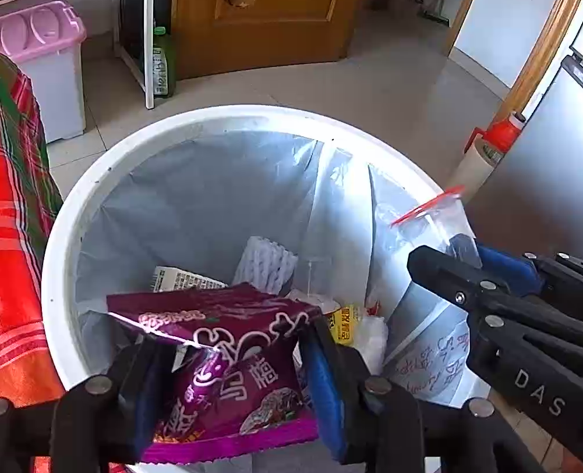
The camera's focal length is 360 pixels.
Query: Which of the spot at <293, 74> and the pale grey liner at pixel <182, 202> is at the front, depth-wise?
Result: In the comparison between the spot at <293, 74> and the pale grey liner at pixel <182, 202>, the closer to the camera is the pale grey liner at pixel <182, 202>.
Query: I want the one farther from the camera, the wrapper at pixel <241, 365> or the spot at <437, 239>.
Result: In terms of distance to the camera, between the wrapper at pixel <241, 365> and the spot at <437, 239> the larger belongs to the spot at <437, 239>.
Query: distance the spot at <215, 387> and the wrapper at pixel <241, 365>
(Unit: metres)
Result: In the real scene, the spot at <215, 387> and the wrapper at pixel <241, 365> are separated by 0.011 meters, point to point.
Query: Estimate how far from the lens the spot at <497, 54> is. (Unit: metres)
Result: From the viewpoint of this photo, the spot at <497, 54> is 1.789 meters away.
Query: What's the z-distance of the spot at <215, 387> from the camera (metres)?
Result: The estimated depth of the spot at <215, 387> from the camera is 0.081 meters.
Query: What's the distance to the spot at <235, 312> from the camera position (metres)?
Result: The distance from the camera to the spot at <235, 312> is 0.094 meters.
